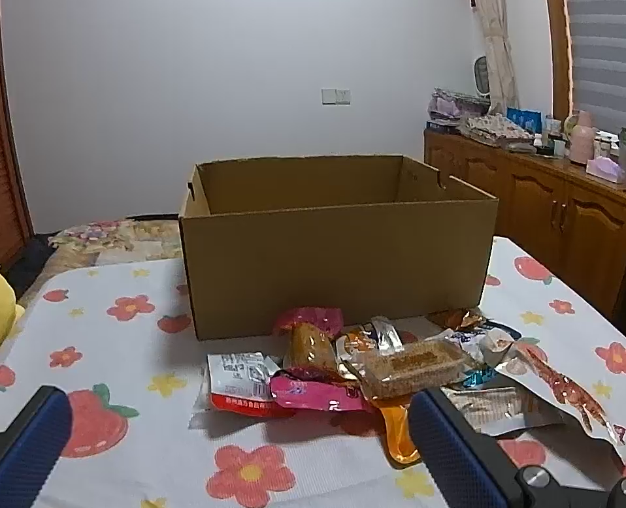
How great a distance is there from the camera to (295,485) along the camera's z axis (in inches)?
8.53

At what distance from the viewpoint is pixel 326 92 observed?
2.142m

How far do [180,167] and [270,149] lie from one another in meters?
0.508

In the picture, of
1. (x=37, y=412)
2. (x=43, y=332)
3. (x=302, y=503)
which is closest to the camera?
(x=37, y=412)

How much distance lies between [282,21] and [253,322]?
204.8cm

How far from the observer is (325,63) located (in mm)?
2073

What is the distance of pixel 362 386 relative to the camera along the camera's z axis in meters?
0.275

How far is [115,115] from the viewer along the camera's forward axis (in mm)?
1870

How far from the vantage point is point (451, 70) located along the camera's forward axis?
2263mm

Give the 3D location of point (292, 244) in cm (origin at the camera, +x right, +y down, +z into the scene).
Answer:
(-1.7, -0.8, 33.0)

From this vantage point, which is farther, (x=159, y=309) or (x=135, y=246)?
(x=135, y=246)

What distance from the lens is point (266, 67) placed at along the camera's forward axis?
2000 millimetres

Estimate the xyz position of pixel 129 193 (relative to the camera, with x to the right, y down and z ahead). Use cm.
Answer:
(-101.5, -35.0, 205.7)

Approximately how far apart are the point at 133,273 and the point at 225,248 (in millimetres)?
229

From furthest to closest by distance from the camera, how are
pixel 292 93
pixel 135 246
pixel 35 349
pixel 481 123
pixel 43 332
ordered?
pixel 292 93, pixel 481 123, pixel 135 246, pixel 43 332, pixel 35 349

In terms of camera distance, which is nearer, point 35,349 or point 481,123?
point 35,349

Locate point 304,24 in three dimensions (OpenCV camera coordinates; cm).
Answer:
(0.0, -126.0, 195.2)

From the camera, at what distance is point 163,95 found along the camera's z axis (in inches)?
75.04

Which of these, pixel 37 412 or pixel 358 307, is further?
pixel 358 307

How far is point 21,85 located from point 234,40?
1.212 meters

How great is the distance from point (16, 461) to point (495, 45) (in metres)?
2.427

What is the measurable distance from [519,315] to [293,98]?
1.969 metres

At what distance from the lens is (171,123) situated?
1.979m
